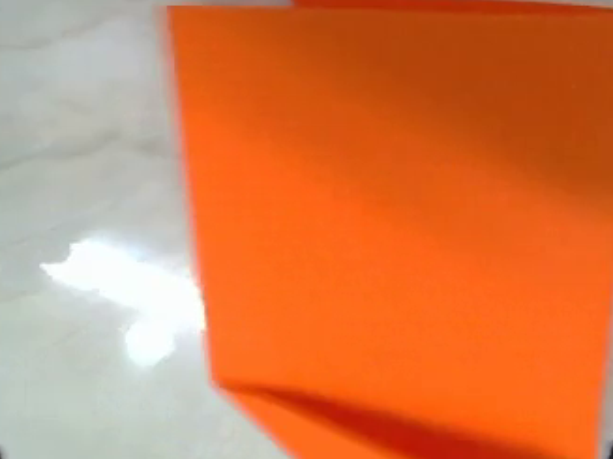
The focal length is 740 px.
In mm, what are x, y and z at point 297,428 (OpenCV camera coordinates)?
(-2, 51, 191)

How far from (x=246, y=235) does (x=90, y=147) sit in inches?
1.78

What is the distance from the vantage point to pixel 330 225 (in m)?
0.17

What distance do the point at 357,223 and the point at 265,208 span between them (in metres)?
0.02

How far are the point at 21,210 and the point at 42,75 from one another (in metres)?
0.04

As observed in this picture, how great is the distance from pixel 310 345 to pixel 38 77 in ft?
0.31

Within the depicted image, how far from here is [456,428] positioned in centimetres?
18.0

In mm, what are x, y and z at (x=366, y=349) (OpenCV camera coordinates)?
(14, 29, 177)

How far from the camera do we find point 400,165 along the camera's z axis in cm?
16.0

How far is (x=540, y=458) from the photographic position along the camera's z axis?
0.18 metres

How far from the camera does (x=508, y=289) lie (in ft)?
0.55

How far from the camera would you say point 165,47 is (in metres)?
0.17

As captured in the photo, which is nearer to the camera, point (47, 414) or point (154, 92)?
point (154, 92)

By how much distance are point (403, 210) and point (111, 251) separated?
0.08 metres

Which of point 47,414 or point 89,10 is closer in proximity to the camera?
point 89,10

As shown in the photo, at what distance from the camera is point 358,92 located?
15.6 cm

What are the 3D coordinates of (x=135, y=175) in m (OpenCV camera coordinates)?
(-0.042, -0.014, 0.182)

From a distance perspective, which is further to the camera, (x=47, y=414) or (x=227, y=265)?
(x=47, y=414)

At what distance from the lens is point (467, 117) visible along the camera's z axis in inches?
6.11

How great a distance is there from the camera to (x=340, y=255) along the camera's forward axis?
6.71 inches

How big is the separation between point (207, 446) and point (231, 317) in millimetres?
41
